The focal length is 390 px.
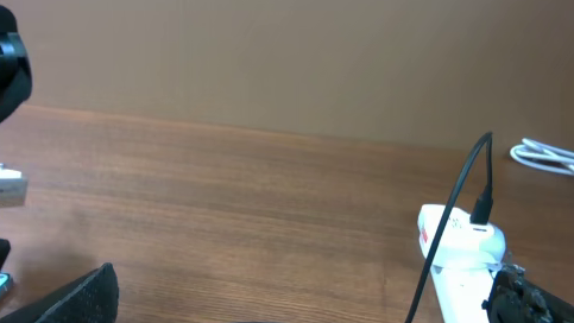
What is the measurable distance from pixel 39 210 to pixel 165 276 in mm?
175

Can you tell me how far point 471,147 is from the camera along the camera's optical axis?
63.2cm

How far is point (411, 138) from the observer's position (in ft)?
2.075

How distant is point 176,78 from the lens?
621 millimetres

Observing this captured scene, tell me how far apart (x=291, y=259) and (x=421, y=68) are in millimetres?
371

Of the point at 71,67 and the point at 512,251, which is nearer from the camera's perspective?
the point at 512,251

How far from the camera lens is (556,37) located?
53.8 cm

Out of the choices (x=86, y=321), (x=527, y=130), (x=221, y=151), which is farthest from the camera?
(x=527, y=130)

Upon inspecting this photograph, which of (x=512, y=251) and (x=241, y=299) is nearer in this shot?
(x=241, y=299)

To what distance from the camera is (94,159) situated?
519 mm

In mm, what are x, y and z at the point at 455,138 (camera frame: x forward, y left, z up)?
(626, -281, 39)

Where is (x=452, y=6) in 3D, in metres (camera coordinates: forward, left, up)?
(0.531, -0.236, 0.222)

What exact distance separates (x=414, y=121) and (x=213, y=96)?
0.330 m

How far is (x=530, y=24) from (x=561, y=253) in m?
0.328

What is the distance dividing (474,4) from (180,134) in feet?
1.561

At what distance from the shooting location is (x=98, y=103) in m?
0.656

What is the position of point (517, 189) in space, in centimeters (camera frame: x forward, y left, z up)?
(52.8, -32.5, -3.9)

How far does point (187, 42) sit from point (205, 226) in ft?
1.035

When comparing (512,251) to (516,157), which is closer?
(512,251)

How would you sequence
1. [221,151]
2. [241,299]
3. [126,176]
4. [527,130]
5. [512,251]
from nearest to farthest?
[241,299] < [512,251] < [126,176] < [221,151] < [527,130]

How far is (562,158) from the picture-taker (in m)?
0.588

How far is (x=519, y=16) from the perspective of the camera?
20.79 inches

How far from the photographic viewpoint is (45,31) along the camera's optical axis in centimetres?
60.5
